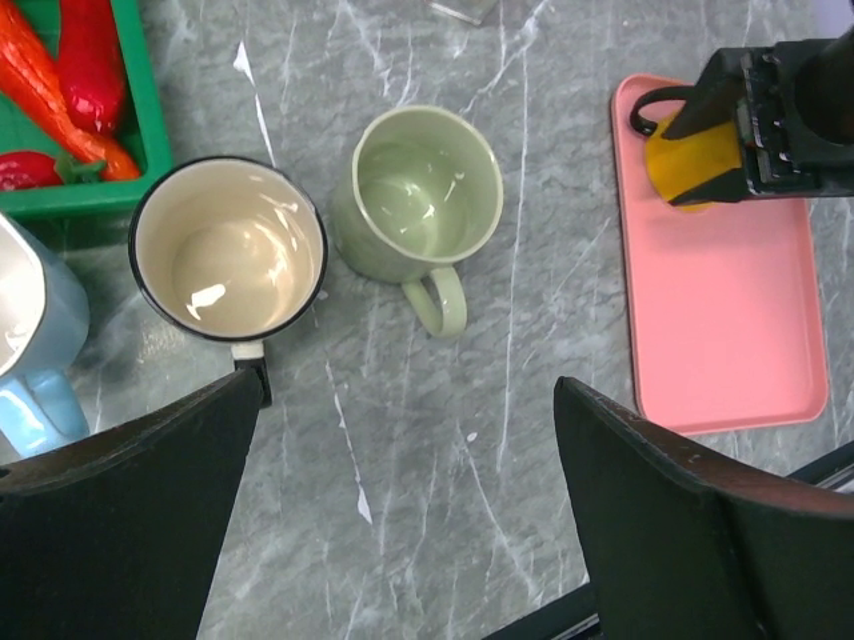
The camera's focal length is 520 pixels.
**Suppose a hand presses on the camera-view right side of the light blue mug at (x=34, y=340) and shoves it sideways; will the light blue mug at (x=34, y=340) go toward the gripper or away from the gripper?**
away from the gripper

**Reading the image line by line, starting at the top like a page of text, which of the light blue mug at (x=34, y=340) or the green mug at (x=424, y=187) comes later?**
the light blue mug

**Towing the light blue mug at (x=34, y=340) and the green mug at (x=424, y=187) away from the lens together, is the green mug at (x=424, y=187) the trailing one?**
no

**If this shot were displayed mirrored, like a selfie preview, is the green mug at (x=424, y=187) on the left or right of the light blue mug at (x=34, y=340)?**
left

